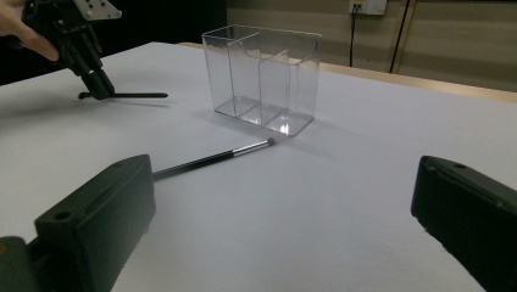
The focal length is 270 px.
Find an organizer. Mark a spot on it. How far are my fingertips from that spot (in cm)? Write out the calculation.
Where the fingertips would meet: pixel (279, 160), depth ≈ 11.2 cm
Organizer: pixel (262, 78), depth ≈ 28.1 cm
Forward = object depth - fingertip depth = 28.1 - 11.2 = 16.9 cm
Right of the fingertips ≈ -0.4 cm
Down from the fingertips ≈ -7.7 cm
Total distance = sqrt(forward^2 + right^2 + down^2) = sqrt(16.9^2 + (-0.4)^2 + (-7.7)^2) = 18.6 cm
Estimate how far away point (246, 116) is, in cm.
32.6
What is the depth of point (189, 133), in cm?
31.9
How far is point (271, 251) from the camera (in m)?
0.186
